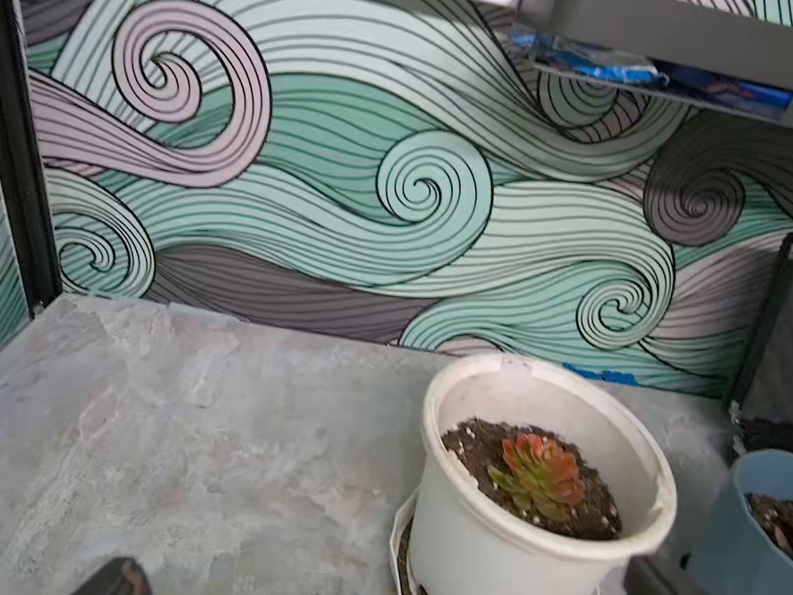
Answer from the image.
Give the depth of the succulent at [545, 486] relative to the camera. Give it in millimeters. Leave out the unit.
337
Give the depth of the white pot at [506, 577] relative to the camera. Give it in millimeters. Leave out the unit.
294
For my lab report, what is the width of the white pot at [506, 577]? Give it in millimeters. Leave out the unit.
192
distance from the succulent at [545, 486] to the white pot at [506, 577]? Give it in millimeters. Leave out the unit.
67
